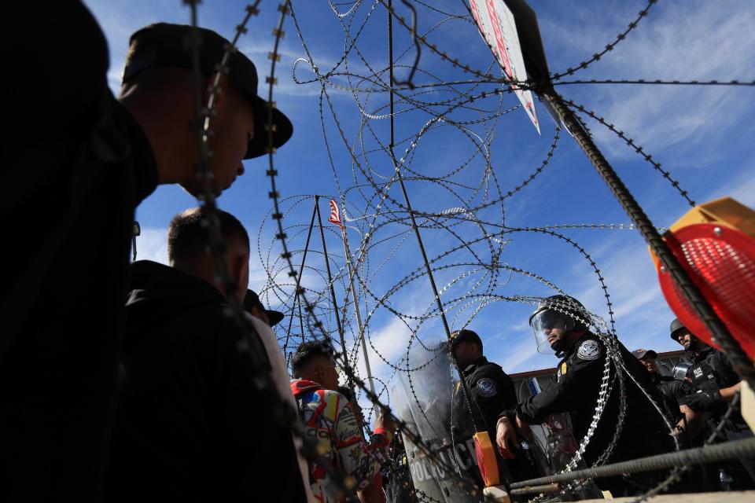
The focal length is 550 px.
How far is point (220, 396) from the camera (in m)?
0.82
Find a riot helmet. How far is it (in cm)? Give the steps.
Pixel: (554, 321)
Edge pixels: (537, 350), (572, 297)
Size in the image = sqrt((572 - 537)^2 + (350 - 297)^2) = 64 px
Actual size: about 26.8 cm
Depth = focal length * actual size / size in the image = 550 * 26.8 / 64 = 230.3 cm
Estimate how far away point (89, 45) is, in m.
0.63
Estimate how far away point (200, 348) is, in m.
0.84
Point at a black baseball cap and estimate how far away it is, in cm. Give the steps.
Pixel: (210, 56)
Edge pixels: (141, 29), (292, 131)
Size in the image = sqrt((292 - 141)^2 + (131 - 29)^2) = 182 px
Actual size: about 27.7 cm
Depth = focal length * actual size / size in the image = 550 * 27.7 / 182 = 83.7 cm
